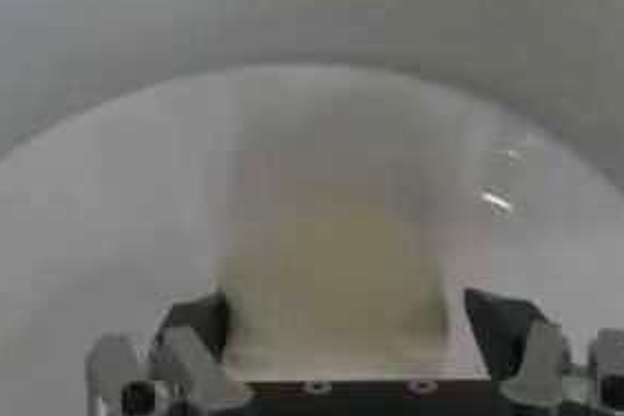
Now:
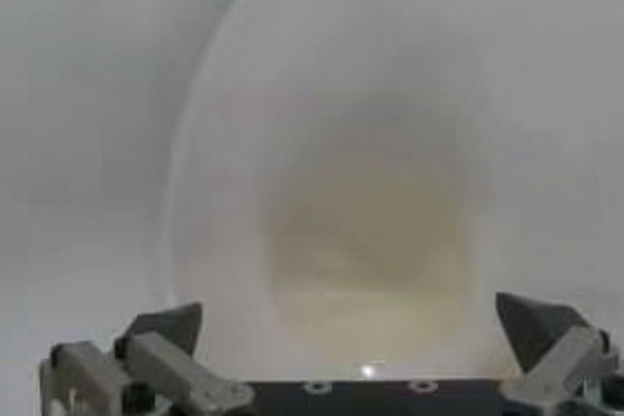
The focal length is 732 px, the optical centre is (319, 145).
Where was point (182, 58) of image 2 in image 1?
out of view
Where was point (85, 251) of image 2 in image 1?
out of view
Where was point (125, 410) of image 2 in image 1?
on the gripper
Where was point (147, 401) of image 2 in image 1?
on the gripper
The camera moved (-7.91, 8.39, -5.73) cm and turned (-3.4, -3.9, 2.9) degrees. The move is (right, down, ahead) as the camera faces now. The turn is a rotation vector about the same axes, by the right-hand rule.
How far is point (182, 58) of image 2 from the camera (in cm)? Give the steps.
Match in image 1: out of view, so can't triangulate
Estimated depth ≈ 28.4 cm
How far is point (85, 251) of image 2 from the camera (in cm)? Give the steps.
Match in image 1: out of view, so can't triangulate
Estimated depth ≈ 28.1 cm
